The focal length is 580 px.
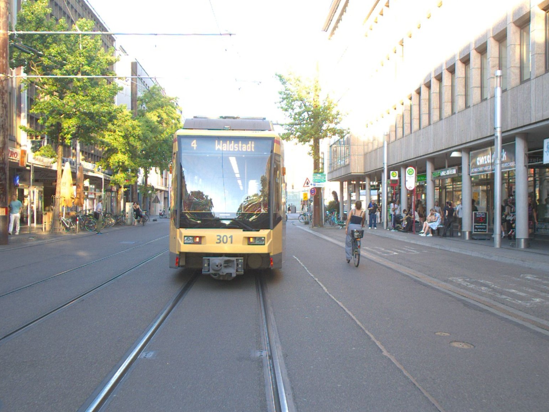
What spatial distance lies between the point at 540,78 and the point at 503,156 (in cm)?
295

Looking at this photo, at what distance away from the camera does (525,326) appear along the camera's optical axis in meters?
7.92

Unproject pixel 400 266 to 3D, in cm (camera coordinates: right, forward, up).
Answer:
(351, 1602, -159)

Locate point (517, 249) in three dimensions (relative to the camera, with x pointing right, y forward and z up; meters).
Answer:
(8.02, 19.04, -1.37)

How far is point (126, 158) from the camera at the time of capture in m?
41.3

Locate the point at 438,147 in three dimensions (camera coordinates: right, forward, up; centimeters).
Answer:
(790, 2783, 268)

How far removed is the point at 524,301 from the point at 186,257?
6166mm

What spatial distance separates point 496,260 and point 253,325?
442 inches

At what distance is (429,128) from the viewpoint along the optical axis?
95.6 feet

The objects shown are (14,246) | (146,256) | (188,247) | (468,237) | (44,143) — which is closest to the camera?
(188,247)

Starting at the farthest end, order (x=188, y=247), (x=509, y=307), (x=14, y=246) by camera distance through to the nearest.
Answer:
(x=14, y=246)
(x=188, y=247)
(x=509, y=307)

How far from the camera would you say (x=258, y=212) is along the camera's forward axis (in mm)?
11092

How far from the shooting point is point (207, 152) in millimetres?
11316

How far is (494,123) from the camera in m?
21.5

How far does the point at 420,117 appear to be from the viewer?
31991 mm

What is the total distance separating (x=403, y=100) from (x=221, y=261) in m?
26.6

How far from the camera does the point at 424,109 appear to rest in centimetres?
3025

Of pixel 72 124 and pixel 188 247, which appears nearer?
pixel 188 247

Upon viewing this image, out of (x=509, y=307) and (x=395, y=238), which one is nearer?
(x=509, y=307)

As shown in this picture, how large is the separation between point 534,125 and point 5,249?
1805 cm

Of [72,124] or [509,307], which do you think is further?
[72,124]

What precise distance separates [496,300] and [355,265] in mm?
5806

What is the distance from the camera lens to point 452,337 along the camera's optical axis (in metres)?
7.13
